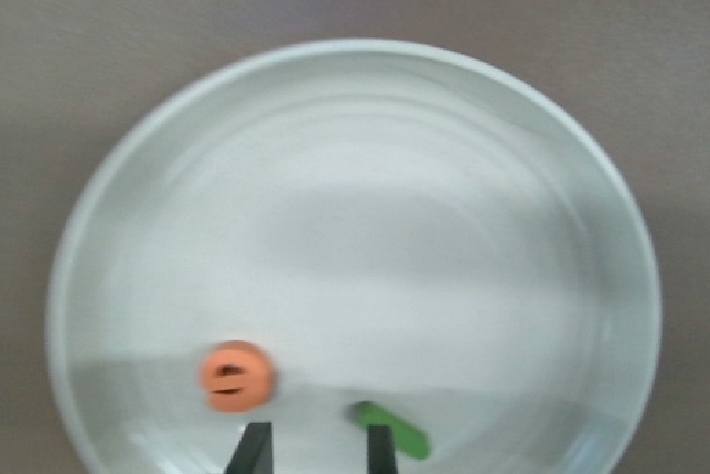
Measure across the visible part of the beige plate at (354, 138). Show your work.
Real span ≈ 19.4 cm
Edge pixels: (57, 399), (642, 219)
Span in pixels = sqrt((642 - 57)^2 + (399 - 219)^2) = 612 px
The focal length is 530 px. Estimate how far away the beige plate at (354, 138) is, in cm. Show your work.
Distance = focal length * real span / span in pixels = 530 * 19.4 / 612 = 16.8 cm
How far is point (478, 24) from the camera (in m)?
0.172
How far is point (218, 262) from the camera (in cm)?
18.4
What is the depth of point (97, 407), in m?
0.180
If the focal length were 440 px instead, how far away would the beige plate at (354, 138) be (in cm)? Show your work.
Distance = focal length * real span / span in pixels = 440 * 19.4 / 612 = 13.9 cm
